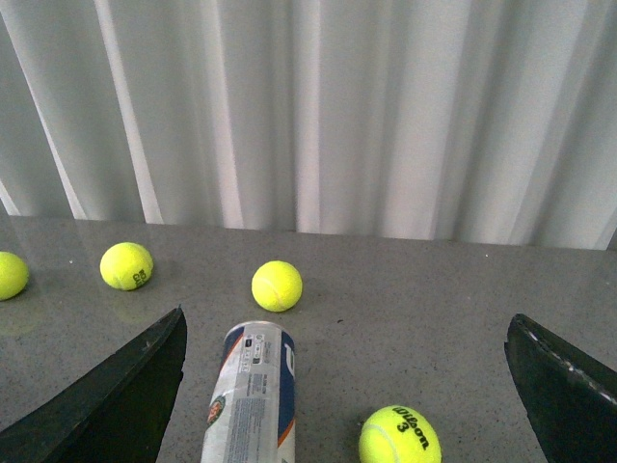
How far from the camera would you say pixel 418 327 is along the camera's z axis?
50.3 cm

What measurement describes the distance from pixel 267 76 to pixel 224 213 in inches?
10.38

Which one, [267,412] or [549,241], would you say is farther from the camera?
[549,241]

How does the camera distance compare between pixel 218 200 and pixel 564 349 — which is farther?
pixel 218 200

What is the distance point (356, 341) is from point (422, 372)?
8.6 centimetres

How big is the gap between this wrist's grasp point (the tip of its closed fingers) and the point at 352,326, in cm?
41.8

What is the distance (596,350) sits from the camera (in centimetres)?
47.3

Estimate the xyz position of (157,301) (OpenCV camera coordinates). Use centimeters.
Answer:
(-21.5, 9.3, 54.5)

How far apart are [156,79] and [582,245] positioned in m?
0.785

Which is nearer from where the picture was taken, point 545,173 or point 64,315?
point 64,315

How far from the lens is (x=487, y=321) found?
515 millimetres

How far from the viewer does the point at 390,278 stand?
0.601m

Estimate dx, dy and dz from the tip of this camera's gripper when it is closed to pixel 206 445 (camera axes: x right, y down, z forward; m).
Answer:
(-0.087, 0.139, 0.194)

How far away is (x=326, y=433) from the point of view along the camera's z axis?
373 mm

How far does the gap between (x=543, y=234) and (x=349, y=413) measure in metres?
0.547

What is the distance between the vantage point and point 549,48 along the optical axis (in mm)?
531

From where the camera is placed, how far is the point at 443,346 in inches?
18.70

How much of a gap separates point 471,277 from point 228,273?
383 millimetres

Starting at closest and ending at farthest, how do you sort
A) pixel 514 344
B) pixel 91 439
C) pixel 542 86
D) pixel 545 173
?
pixel 91 439 < pixel 514 344 < pixel 542 86 < pixel 545 173

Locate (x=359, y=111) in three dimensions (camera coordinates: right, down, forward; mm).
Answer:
(81, -202, 619)

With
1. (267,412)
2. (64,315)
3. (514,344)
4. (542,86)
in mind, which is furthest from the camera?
(542,86)

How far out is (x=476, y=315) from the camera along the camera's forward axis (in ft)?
1.728

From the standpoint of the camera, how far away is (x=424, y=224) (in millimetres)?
700

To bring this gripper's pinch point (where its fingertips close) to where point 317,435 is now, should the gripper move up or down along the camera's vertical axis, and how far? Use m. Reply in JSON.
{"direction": "down", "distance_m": 0.171}

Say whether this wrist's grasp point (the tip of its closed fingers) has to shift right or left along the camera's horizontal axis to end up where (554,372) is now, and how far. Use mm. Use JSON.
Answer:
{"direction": "right", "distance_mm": 45}

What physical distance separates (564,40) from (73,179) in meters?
0.815

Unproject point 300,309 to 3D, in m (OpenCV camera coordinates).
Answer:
(-0.012, 0.101, 0.533)
